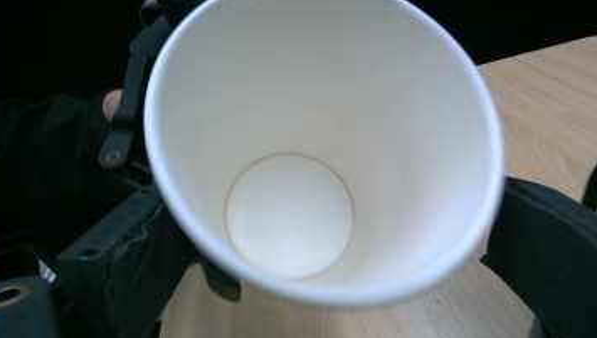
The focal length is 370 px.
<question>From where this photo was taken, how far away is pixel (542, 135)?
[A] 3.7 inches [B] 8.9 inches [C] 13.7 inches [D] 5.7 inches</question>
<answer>C</answer>
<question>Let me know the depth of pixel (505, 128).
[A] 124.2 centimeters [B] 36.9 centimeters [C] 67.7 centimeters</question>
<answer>B</answer>
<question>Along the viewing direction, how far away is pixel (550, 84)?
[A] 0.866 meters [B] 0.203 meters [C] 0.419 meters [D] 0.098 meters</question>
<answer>C</answer>
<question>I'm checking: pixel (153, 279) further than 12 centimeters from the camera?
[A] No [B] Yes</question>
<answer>A</answer>
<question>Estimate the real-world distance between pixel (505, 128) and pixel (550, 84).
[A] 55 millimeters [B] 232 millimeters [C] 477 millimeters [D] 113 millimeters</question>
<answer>D</answer>
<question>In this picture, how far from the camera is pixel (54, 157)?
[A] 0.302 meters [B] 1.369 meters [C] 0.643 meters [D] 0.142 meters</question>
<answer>A</answer>
